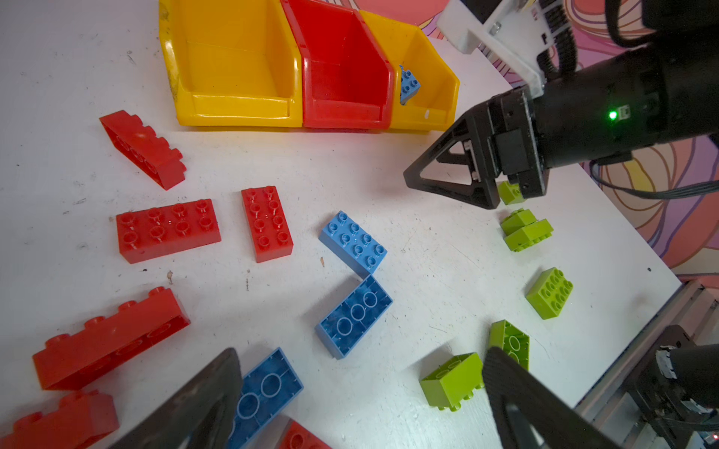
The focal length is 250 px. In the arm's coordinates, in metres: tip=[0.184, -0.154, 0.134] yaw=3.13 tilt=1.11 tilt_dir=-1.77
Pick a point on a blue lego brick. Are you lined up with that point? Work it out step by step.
Blue lego brick: pixel (343, 328)
Where the gripper would land if it went straight down: (304, 385)
Error right in the image ≈ 0.029 m
Error up in the image ≈ 0.038 m
Image right, in the arm's axes = (cos(yaw), sin(yaw)) = (cos(3.13), sin(3.13)) = (-1.000, 0.012)
Image up, in the arm's axes = (-sin(yaw), cos(yaw)) = (-0.012, -1.000)
Move = error right × image right + error up × image up = 0.029 × (-1.000, 0.012) + 0.038 × (-0.012, -1.000) = (-0.029, -0.038) m
Target = tip + move = (0.184, -0.154) + (-0.029, -0.038) = (0.155, -0.192) m
Distance to move = √((-0.029)² + (-0.038)²) = 0.048 m
Lined up (within 0.02 m)? 0.048 ≥ 0.02, so no
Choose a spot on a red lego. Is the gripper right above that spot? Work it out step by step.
Red lego: pixel (78, 357)
Where the gripper would land if it went straight down: (304, 385)
Error right in the image ≈ -0.127 m
Error up in the image ≈ 0.010 m
Image right, in the arm's axes = (cos(yaw), sin(yaw)) = (cos(3.13), sin(3.13)) = (-1.000, 0.012)
Image up, in the arm's axes = (-sin(yaw), cos(yaw)) = (-0.012, -1.000)
Move = error right × image right + error up × image up = -0.127 × (-1.000, 0.012) + 0.010 × (-0.012, -1.000) = (0.127, -0.012) m
Target = tip + move = (0.184, -0.154) + (0.127, -0.012) = (0.311, -0.166) m
Distance to move = √(0.127² + (-0.012)²) = 0.128 m
Lined up (within 0.02 m)? 0.128 ≥ 0.02, so no
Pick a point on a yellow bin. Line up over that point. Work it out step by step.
Yellow bin: pixel (230, 52)
Where the gripper would land if it went straight down: (304, 385)
Error right in the image ≈ -0.144 m
Error up in the image ≈ 0.364 m
Image right, in the arm's axes = (cos(yaw), sin(yaw)) = (cos(3.13), sin(3.13)) = (-1.000, 0.012)
Image up, in the arm's axes = (-sin(yaw), cos(yaw)) = (-0.012, -1.000)
Move = error right × image right + error up × image up = -0.144 × (-1.000, 0.012) + 0.364 × (-0.012, -1.000) = (0.140, -0.366) m
Target = tip + move = (0.184, -0.154) + (0.140, -0.366) = (0.324, -0.520) m
Distance to move = √(0.140² + (-0.366)²) = 0.392 m
Lined up before moving (within 0.02 m)? 0.392 ≥ 0.02, so no
